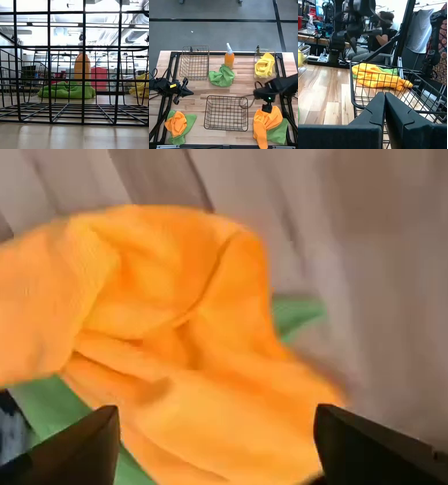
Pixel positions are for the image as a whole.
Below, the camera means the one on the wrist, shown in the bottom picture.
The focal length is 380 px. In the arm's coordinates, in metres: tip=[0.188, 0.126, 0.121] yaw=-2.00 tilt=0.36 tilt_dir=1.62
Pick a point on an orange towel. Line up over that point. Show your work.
Orange towel: pixel (156, 346)
Where the gripper would land: (276, 281)
Error right in the image ≈ -0.059 m
Error up in the image ≈ -0.032 m
Image right, in the arm's axes = (cos(yaw), sin(yaw)) = (cos(-2.00), sin(-2.00)) = (-0.416, -0.909)
Image up, in the arm's axes = (-sin(yaw), cos(yaw)) = (0.909, -0.416)
Move = error right * image right + error up * image up = -0.059 * (-0.416, -0.909) + (-0.032) * (0.909, -0.416) = (-0.005, 0.067) m
Goal = tip + move = (0.188, 0.126) + (-0.005, 0.067) = (0.183, 0.193) m
Length of the move = sqrt((-0.005)^2 + 0.067^2) = 0.067 m
Already lined up (within 0.02 m)? 0.067 >= 0.02, so no
